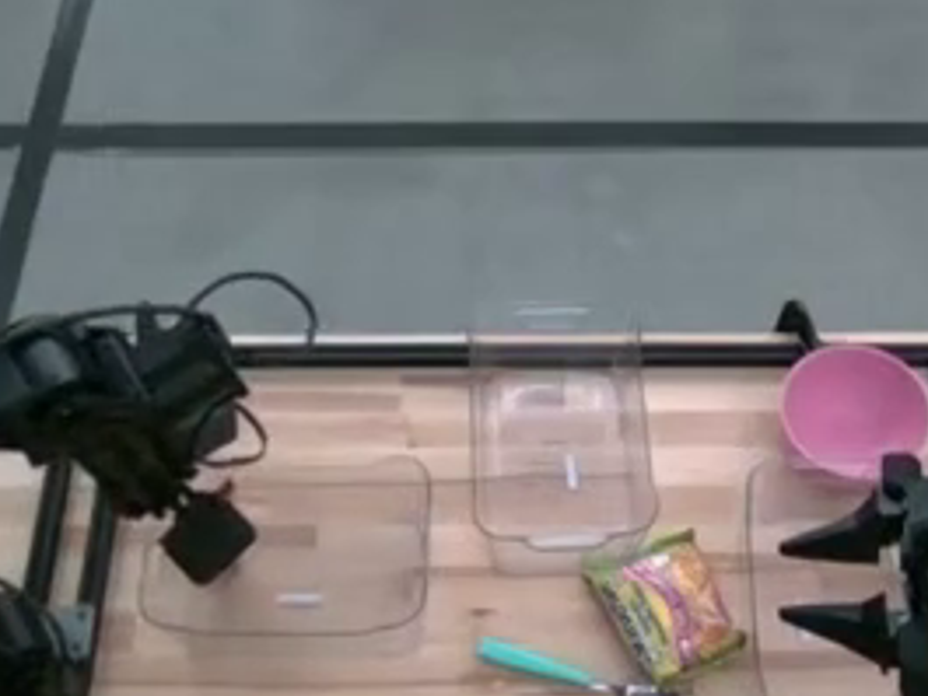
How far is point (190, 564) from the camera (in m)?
0.828
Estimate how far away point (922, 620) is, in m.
0.695
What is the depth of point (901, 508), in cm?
76.5
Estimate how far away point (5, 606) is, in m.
0.901
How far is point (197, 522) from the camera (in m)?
0.838
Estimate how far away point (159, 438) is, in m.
0.815
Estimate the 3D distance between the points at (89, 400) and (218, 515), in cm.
16.5
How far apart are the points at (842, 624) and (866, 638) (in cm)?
2.1
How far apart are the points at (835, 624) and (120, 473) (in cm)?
50.6
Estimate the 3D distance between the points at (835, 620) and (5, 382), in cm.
54.8
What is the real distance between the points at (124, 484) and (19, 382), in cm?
13.9
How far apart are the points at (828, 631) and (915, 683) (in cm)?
7.6
